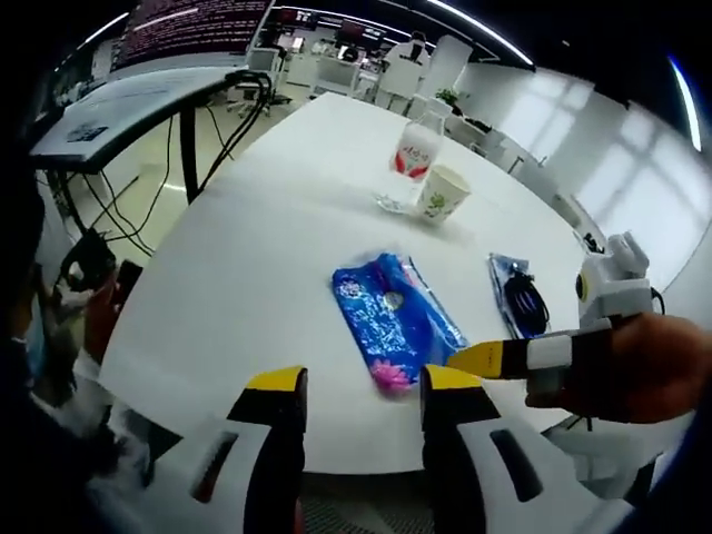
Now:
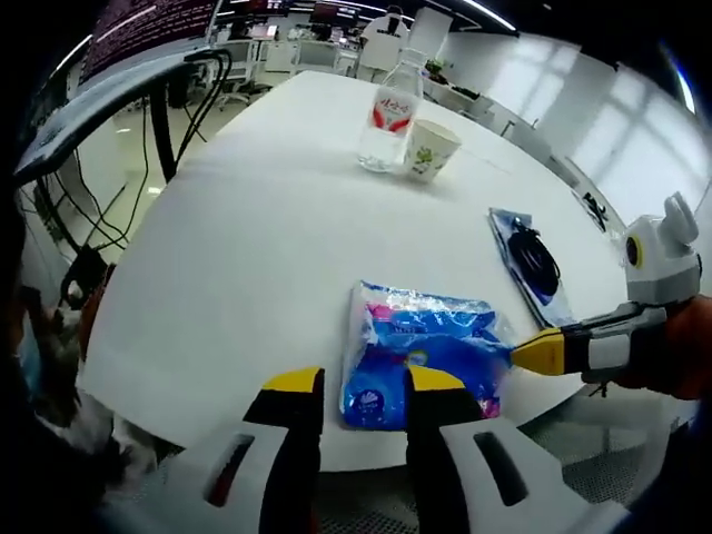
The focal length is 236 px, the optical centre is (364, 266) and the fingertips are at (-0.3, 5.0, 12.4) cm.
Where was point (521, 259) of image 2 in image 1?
[514, 303]
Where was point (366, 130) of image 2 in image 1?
[387, 173]
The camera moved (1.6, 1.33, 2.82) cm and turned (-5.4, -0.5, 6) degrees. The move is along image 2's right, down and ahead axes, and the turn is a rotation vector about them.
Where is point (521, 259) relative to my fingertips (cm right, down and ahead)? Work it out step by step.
Match in image 1: (514, 303)
Lens distortion: too large to triangulate
Depth by eye ~ 26.6 cm
Right of the camera ~ 21.0 cm
Down from the camera ~ -0.9 cm
From the fingertips = (right, down, depth) - fingertips = (21.0, -0.9, 26.6) - (-0.3, 5.0, 12.4) = (21.3, -5.9, 14.2) cm
Between the fingers? no
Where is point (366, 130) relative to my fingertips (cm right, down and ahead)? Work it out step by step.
Match in image 1: (387, 173)
Lens distortion: too large to triangulate
Depth by eye ~ 26.7 cm
Right of the camera ~ 0.3 cm
Down from the camera ~ -17.4 cm
From the fingertips = (right, down, depth) - fingertips = (0.3, -17.4, 26.7) - (-0.3, 5.0, 12.4) = (0.6, -22.4, 14.3) cm
Between the fingers? no
